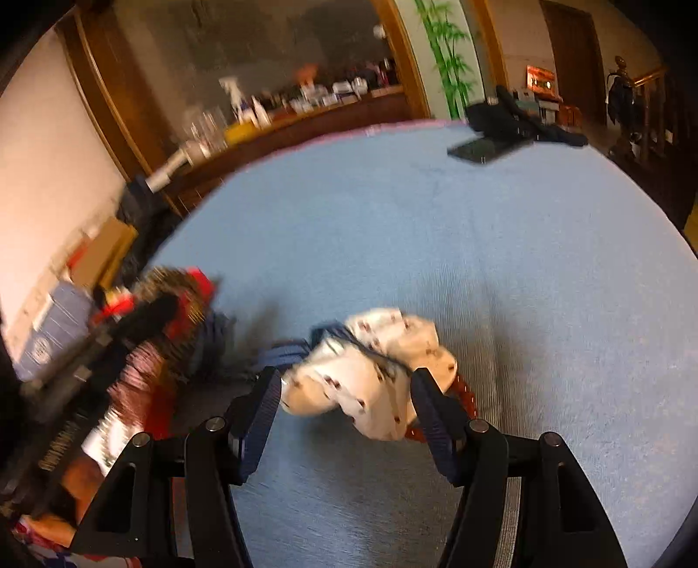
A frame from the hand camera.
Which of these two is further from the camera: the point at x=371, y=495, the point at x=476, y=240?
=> the point at x=476, y=240
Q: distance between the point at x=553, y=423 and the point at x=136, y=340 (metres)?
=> approx. 0.221 metres
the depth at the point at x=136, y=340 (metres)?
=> approx. 0.100 metres
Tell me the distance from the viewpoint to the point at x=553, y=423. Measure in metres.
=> approx. 0.102 metres
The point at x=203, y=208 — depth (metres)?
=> approx. 0.560 metres
